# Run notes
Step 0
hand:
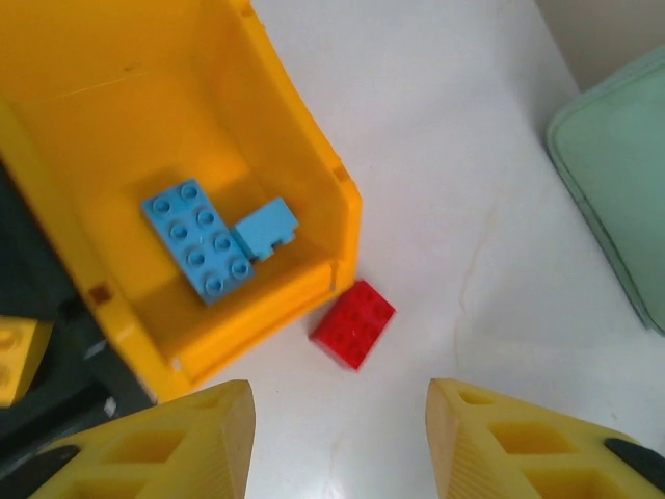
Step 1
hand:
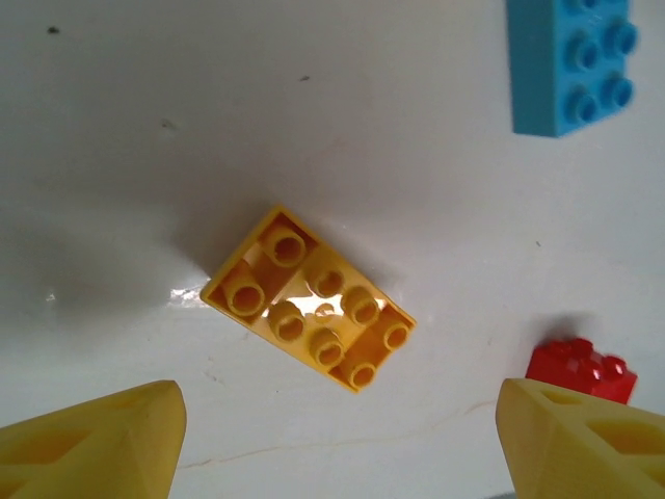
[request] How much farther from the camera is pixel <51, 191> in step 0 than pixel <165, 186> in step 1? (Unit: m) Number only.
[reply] 0.035
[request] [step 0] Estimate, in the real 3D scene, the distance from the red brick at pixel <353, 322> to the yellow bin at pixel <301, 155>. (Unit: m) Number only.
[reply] 0.105
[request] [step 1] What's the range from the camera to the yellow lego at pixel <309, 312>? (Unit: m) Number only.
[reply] 0.117
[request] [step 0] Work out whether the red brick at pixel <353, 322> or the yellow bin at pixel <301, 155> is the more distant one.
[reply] red brick
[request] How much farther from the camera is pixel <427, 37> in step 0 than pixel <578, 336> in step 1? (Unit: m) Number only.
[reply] 0.138
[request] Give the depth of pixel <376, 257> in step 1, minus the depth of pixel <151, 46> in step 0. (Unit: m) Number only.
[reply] -0.079
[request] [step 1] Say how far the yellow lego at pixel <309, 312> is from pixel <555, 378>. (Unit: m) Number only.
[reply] 0.136
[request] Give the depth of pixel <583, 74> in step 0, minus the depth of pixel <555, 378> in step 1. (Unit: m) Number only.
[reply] 0.245
